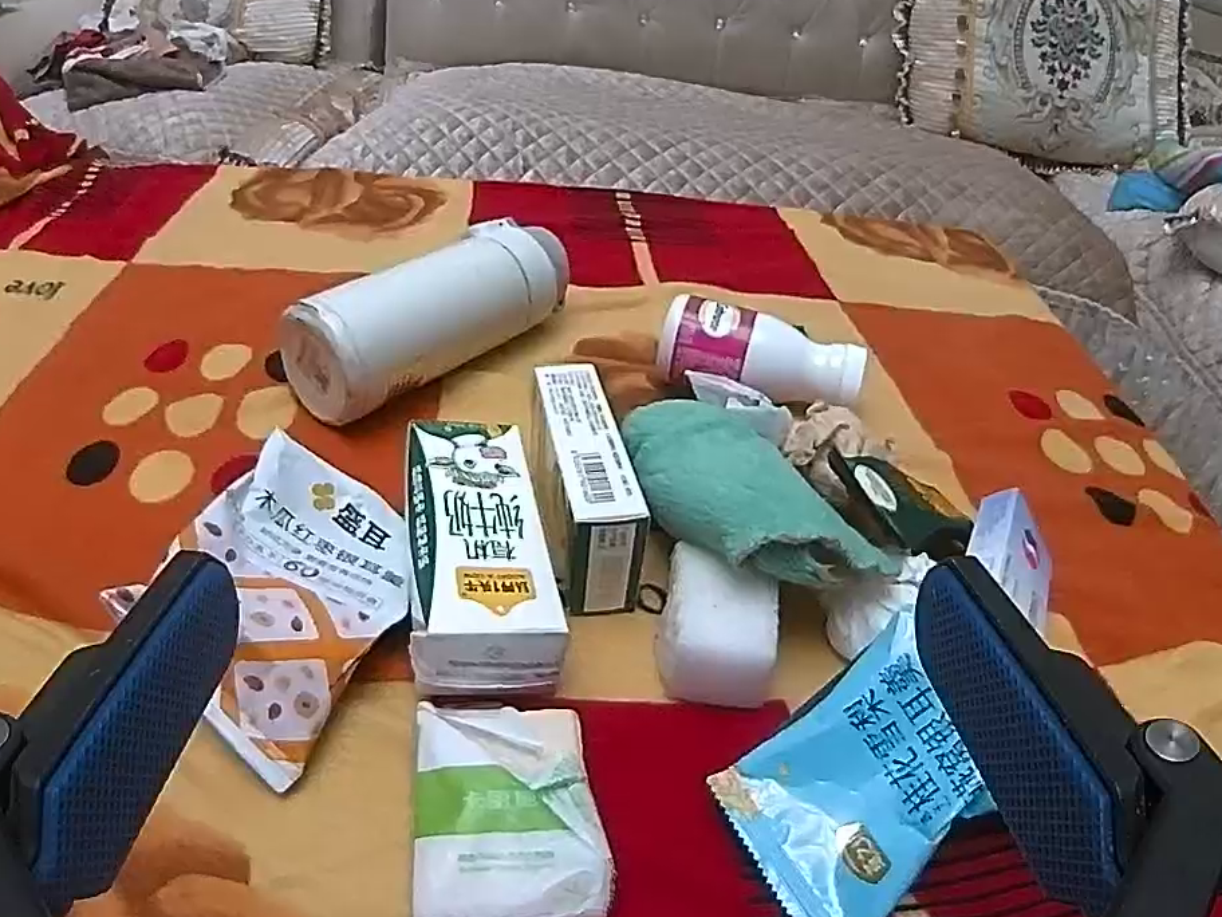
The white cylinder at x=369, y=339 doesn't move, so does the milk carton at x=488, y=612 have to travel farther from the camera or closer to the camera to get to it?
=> Farther.
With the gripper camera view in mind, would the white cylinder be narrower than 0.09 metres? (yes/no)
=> Yes.
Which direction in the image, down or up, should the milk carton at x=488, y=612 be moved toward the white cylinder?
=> Up.
